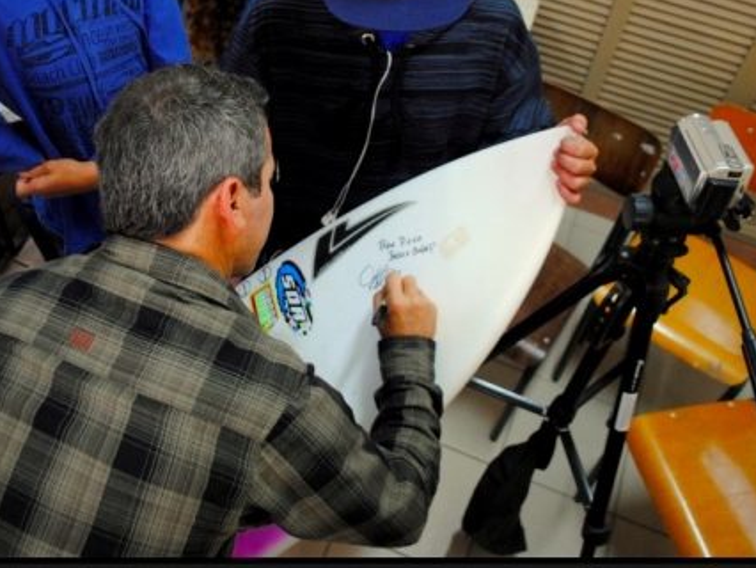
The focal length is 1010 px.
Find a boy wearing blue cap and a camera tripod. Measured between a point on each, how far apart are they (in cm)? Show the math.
Boy wearing blue cap: at (389, 57), depth ≈ 169.3 cm
Camera tripod: at (648, 302), depth ≈ 155.3 cm
Gap in the image plane ≈ 55.9 cm
Depth gap = 169.3 − 155.3 = 14.0 cm
Total distance = √(gap in the image plane² + depth gap²) = √(55.9² + 14.0²) = 57.6 cm
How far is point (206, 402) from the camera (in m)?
1.25
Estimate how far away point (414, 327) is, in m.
1.52
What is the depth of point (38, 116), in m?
1.80
